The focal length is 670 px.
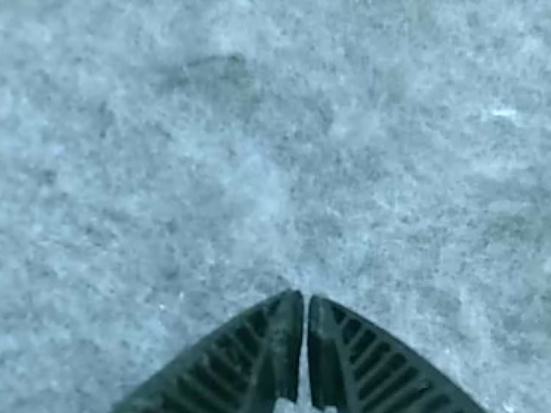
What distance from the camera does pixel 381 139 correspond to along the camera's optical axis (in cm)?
13.5

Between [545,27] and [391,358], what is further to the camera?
[545,27]

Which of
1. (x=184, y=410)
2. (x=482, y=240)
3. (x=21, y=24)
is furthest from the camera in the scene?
(x=21, y=24)

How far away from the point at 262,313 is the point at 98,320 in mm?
41

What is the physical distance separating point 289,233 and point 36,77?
6.3 cm

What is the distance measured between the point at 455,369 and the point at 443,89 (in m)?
0.056

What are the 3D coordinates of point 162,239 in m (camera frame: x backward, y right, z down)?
(-0.140, -0.023, 0.007)

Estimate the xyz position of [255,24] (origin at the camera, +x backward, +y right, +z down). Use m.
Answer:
(-0.142, -0.004, -0.039)

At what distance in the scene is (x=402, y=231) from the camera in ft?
0.434

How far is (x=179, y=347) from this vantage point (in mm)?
137

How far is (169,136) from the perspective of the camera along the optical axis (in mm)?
142

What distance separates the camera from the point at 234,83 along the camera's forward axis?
0.463ft

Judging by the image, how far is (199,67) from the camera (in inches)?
5.62

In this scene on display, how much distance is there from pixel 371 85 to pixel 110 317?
0.071m

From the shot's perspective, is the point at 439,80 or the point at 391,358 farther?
the point at 439,80

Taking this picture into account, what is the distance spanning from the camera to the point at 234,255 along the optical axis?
13.7 centimetres

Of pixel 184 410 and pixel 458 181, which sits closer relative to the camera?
pixel 184 410

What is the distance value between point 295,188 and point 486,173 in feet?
0.128

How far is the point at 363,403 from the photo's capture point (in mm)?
95

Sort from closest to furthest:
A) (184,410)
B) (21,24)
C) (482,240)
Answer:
1. (184,410)
2. (482,240)
3. (21,24)

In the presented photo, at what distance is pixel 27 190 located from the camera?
14.5 centimetres

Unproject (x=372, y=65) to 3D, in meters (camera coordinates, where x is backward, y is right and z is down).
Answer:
(-0.137, 0.020, -0.029)

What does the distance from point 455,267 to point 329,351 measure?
3.6 cm
